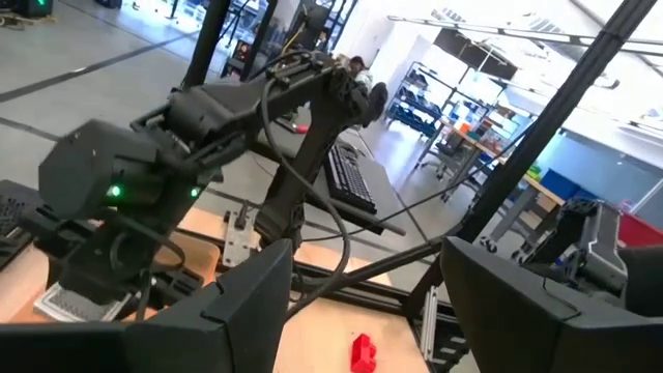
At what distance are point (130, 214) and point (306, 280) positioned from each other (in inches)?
17.60

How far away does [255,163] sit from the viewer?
325.1cm

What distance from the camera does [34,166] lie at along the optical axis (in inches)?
70.53

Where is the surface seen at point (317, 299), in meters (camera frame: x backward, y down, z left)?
(-0.690, 0.226, 0.034)

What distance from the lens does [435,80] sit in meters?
4.936

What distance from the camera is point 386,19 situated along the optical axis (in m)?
4.830

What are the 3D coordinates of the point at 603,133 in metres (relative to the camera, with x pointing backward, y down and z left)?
(-3.971, -0.683, -3.221)

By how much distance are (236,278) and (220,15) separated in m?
0.956

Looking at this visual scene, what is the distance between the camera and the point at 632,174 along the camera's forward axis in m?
3.528

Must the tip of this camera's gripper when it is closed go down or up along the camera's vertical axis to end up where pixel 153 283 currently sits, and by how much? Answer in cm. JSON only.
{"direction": "down", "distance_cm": 7.6}

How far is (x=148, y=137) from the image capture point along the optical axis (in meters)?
0.284

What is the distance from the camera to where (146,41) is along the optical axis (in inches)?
172.68

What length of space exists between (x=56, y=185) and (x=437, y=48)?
5.285 m

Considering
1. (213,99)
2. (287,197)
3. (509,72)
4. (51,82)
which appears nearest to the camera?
(213,99)

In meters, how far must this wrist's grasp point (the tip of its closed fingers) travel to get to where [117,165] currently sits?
0.225

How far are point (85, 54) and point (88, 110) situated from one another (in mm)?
1283

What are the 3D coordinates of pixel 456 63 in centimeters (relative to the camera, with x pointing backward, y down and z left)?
(-481.3, -182.3, -175.9)

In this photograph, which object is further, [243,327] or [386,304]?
[386,304]

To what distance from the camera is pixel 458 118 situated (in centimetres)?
491.9

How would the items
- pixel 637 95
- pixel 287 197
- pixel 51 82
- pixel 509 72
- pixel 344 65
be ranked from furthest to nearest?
1. pixel 509 72
2. pixel 637 95
3. pixel 51 82
4. pixel 287 197
5. pixel 344 65

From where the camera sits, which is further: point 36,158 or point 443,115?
point 443,115

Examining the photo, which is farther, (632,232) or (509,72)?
(509,72)

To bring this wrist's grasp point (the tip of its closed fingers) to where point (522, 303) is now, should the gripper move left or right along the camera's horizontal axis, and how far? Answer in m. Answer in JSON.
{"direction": "right", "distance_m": 0.027}

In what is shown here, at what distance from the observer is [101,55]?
3.426 meters

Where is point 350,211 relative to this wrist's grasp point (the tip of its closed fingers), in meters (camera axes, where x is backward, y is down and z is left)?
(-0.873, 0.044, -0.038)

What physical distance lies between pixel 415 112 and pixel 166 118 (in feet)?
16.599

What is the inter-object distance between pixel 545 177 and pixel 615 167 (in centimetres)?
79.8
